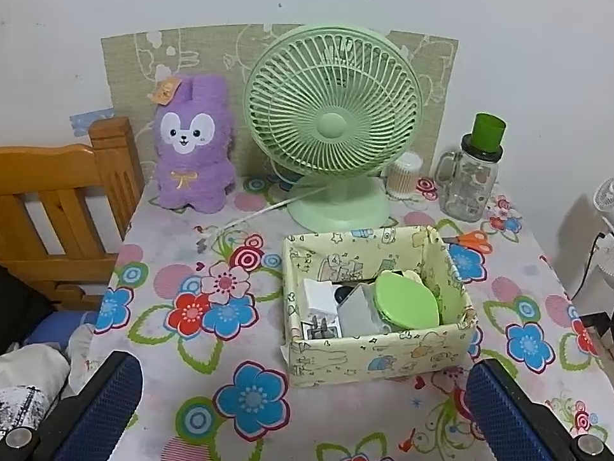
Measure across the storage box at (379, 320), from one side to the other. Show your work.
Real size ≈ 17.6 cm
Opposite edges: (372, 229), (384, 377)
Apparent size = √((384 - 372)² + (377 - 229)²) = 148 px
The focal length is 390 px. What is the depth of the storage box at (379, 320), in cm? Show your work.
Depth = focal length · real size / apparent size = 390 · 17.6 / 148 = 46.4 cm
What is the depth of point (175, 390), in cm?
41.1
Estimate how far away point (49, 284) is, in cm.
84.4
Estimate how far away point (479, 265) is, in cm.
56.9
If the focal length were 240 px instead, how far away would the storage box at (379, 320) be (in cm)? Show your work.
Depth = focal length · real size / apparent size = 240 · 17.6 / 148 = 28.5 cm
